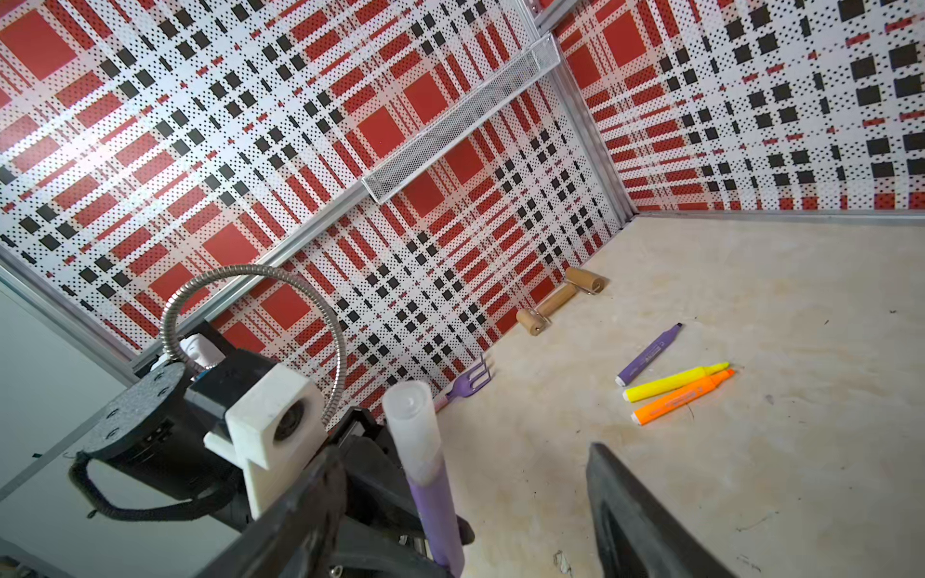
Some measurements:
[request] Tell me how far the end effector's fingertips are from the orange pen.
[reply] 0.399m
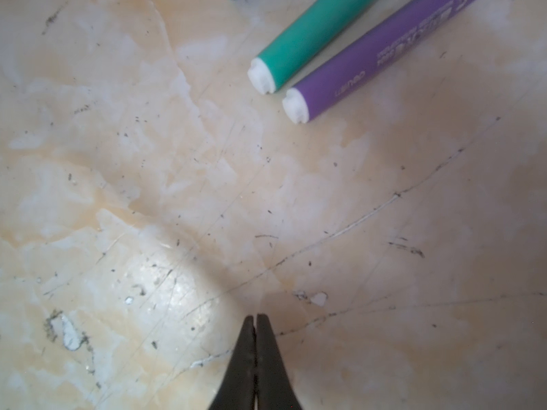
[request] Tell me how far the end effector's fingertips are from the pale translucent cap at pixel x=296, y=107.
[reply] 0.090m
